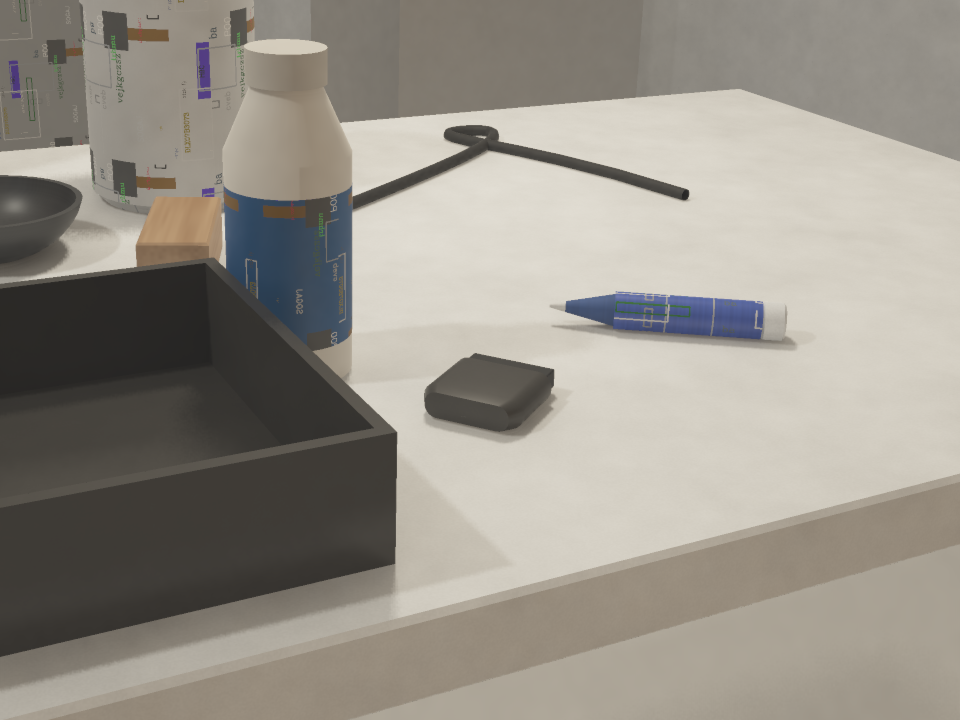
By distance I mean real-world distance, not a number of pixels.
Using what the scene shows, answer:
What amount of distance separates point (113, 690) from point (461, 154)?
0.54m

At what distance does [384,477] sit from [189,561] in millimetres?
60

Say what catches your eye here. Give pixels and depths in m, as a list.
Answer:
- marker [683,314]: 0.601 m
- bottle [292,197]: 0.514 m

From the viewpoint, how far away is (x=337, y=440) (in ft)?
1.33

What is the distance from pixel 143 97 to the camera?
71.1 centimetres

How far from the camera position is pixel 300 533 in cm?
40.8

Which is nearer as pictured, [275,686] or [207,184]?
[275,686]

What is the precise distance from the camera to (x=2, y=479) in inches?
18.18

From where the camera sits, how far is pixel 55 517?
14.57 inches

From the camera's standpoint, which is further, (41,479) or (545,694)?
(545,694)

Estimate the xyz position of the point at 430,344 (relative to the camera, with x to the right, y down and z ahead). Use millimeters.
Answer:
(-20, -6, 589)

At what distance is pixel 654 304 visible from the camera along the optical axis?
60.3cm

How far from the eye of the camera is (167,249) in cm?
61.9

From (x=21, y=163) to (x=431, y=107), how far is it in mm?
1944

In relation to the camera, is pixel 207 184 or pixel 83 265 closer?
pixel 83 265

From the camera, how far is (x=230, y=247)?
0.53 meters

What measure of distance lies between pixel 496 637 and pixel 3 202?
406 millimetres

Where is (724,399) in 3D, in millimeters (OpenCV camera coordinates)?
(94, 15, 549)
